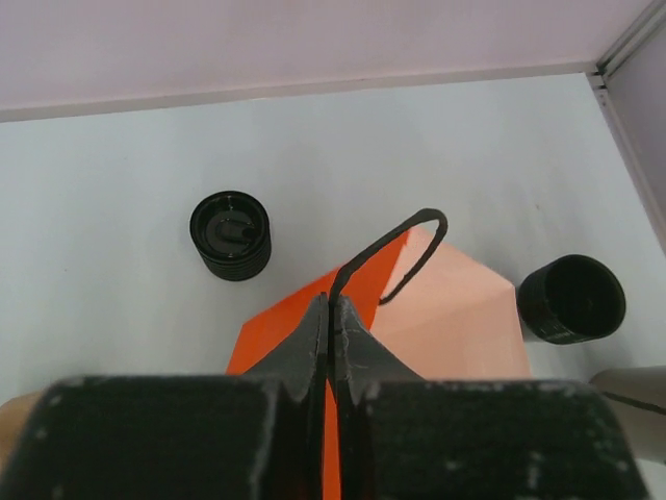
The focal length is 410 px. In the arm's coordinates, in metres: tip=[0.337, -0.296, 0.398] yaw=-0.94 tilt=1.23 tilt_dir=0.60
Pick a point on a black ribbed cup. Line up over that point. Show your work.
Black ribbed cup: at (230, 228)
Where the gripper would land: (308, 372)
Offset right in the picture ≈ -0.100 m
Offset up in the picture ≈ 0.165 m
Picture right, in the arm's axes = (cos(yaw), sin(yaw)) = (cos(-0.94), sin(-0.94)) = (0.590, -0.808)
Picture up, in the arm's axes = (-sin(yaw), cos(yaw)) = (0.808, 0.590)
Move = offset right * picture right + offset up * picture up = -0.100 * (0.590, -0.808) + 0.165 * (0.808, 0.590) = (0.074, 0.178) m
Target = tip + move = (0.337, -0.296) + (0.074, 0.178) = (0.411, -0.118) m
Length of the move = sqrt(0.074^2 + 0.178^2) = 0.193 m
Lined up already (within 0.02 m)? 0.193 >= 0.02, so no
